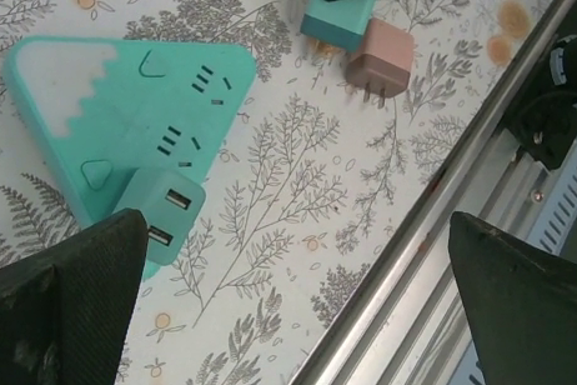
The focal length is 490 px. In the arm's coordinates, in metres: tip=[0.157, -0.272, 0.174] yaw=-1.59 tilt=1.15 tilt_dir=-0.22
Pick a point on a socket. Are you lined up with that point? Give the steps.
Socket: pixel (121, 108)
Where the gripper would land, going straight down: (187, 247)
Offset right in the picture ≈ -0.046 m
Offset up in the picture ≈ 0.068 m
Picture right, in the arm's axes = (cos(yaw), sin(yaw)) = (cos(-1.59), sin(-1.59)) = (-0.019, -1.000)
Picture up, in the arm's axes = (-sin(yaw), cos(yaw)) = (1.000, -0.019)
Move = offset right · picture right + offset up · picture up = -0.046 · (-0.019, -1.000) + 0.068 · (1.000, -0.019) = (0.069, 0.045) m
New position = tip + move = (0.157, -0.272) + (0.069, 0.045) = (0.226, -0.227) m
Distance to move = √(0.069² + 0.045²) = 0.082 m
Lined up (within 0.02 m)? 0.082 ≥ 0.02, so no
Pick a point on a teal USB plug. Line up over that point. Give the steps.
Teal USB plug: pixel (160, 221)
Where the gripper would land, going straight down: (187, 247)
Offset right in the picture ≈ -0.028 m
Offset up in the picture ≈ 0.006 m
Picture right, in the arm's axes = (cos(yaw), sin(yaw)) = (cos(-1.59), sin(-1.59)) = (-0.019, -1.000)
Picture up, in the arm's axes = (-sin(yaw), cos(yaw)) = (1.000, -0.019)
Move = offset right · picture right + offset up · picture up = -0.028 · (-0.019, -1.000) + 0.006 · (1.000, -0.019) = (0.007, 0.028) m
New position = tip + move = (0.157, -0.272) + (0.007, 0.028) = (0.164, -0.244) m
Distance to move = √(0.007² + 0.028²) = 0.029 m
Lined up before moving (within 0.02 m)? 0.029 ≥ 0.02, so no
